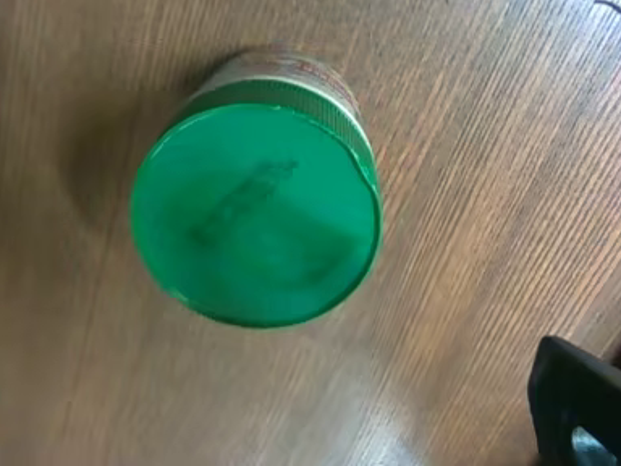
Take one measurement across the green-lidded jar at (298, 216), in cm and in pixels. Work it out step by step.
True size ~ 6.3 cm
Endpoints: (172, 122), (367, 268)
Size in the image = sqrt((367 - 172)**2 + (268 - 122)**2) = 244 px
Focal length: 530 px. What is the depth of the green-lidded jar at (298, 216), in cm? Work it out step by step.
Distance = focal length * true size / size in the image = 530 * 6.3 / 244 = 13.7 cm
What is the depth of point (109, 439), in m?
0.29
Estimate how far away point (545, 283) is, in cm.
22.7
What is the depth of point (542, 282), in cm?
22.7
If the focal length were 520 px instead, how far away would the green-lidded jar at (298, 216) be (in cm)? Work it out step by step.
Distance = focal length * true size / size in the image = 520 * 6.3 / 244 = 13.4 cm
